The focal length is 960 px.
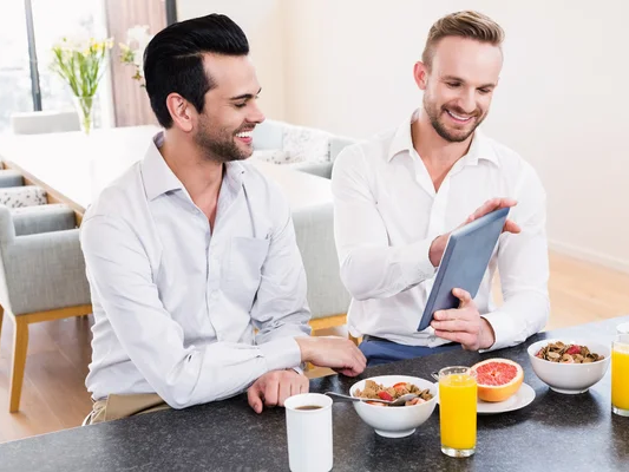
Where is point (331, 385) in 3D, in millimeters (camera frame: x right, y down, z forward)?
(30, 271, 1732)

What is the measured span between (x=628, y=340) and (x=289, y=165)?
342 cm

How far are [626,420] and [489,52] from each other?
0.91m

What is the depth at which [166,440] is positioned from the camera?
152cm

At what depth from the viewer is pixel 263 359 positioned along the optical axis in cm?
180

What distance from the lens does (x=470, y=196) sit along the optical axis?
224 centimetres

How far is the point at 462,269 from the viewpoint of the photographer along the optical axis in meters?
1.73

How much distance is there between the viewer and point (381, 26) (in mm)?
7121

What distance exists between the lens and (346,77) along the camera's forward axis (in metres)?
7.75

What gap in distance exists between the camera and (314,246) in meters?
3.58

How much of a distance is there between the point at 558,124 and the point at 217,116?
393 centimetres

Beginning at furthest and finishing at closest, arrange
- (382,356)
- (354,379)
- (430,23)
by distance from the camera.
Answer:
(430,23)
(382,356)
(354,379)

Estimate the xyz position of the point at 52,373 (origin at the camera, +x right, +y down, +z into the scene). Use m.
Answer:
(-1.10, 0.58, 4.00)

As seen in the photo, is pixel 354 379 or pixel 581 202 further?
pixel 581 202

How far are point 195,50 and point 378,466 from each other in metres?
0.94

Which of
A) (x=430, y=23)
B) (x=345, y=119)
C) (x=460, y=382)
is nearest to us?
(x=460, y=382)

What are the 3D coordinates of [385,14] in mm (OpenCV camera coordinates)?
(523, -1634, 7055)

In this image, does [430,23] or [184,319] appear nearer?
[184,319]

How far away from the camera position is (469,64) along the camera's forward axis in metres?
2.13

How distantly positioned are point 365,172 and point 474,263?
565mm

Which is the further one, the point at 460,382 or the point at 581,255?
the point at 581,255

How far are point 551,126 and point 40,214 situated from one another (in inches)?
120

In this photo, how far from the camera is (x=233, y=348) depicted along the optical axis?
1.80 m
